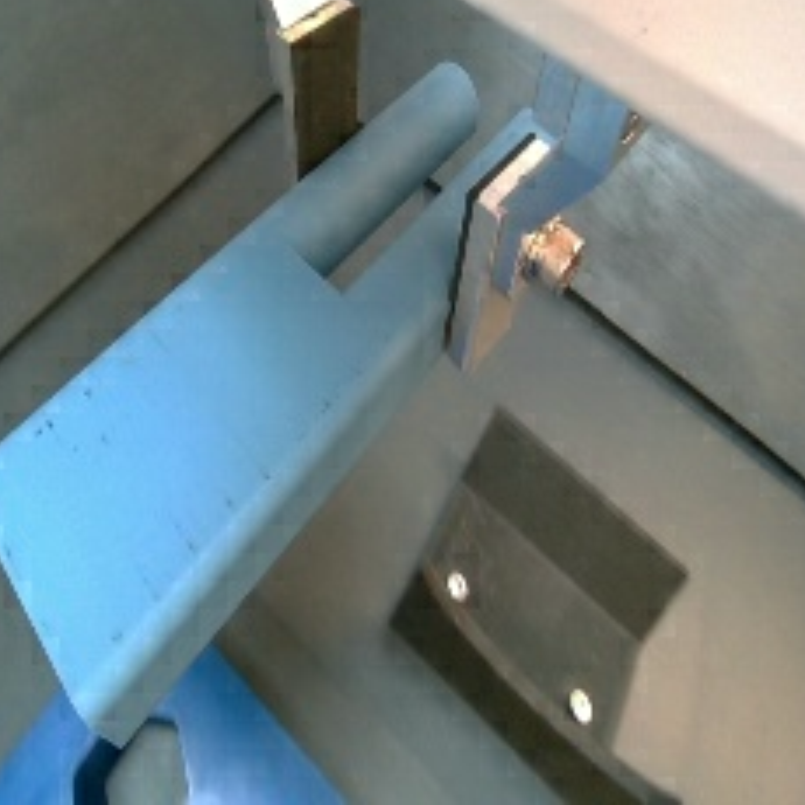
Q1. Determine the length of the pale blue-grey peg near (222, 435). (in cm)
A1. 16.4 cm.

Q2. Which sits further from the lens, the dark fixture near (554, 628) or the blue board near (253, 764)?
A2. The dark fixture.

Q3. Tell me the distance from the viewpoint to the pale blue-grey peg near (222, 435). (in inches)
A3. 4.5 in.

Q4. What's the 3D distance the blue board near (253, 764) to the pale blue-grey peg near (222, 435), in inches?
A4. 5.9 in.

